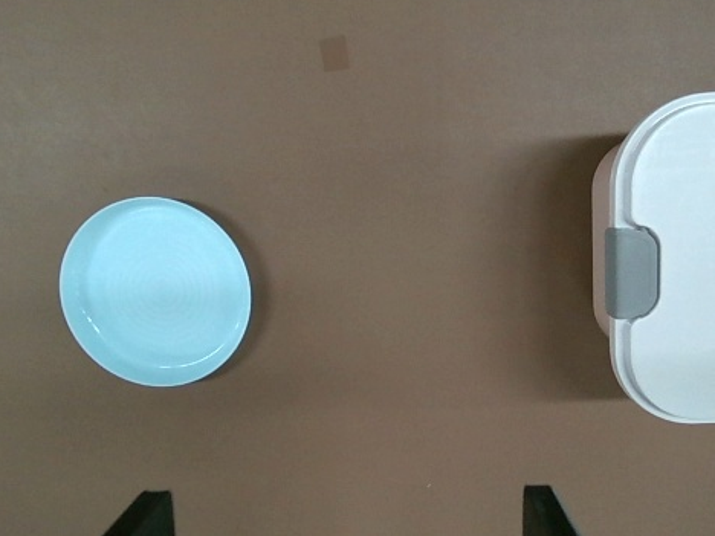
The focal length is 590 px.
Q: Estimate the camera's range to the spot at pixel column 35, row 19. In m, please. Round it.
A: 0.56
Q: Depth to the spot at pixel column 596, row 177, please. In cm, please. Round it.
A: 52
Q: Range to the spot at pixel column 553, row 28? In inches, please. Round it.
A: 21
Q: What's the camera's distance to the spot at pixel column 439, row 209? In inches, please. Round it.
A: 22
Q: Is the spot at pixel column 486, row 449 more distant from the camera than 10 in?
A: yes
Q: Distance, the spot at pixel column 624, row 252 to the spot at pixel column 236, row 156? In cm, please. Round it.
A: 36
